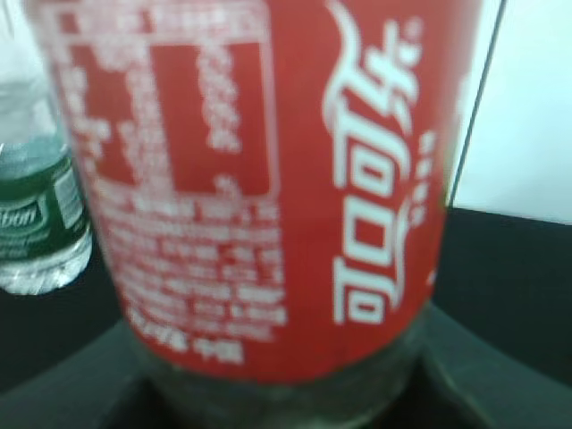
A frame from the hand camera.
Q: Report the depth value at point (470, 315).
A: Point (470, 315) sits about 24.3cm away.
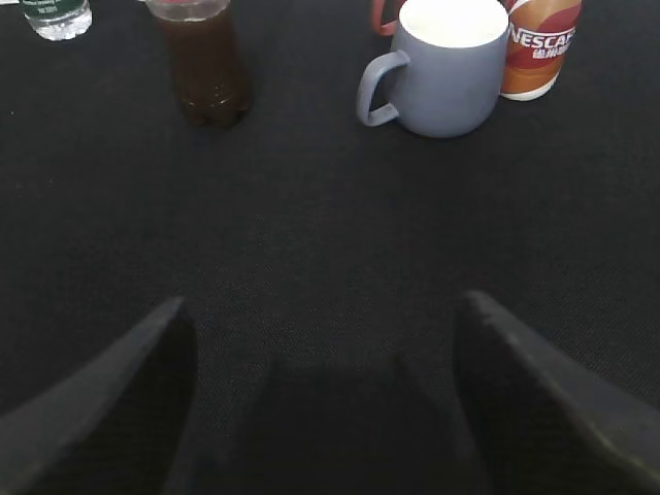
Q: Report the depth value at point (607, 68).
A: Point (607, 68) sits about 39.3cm away.
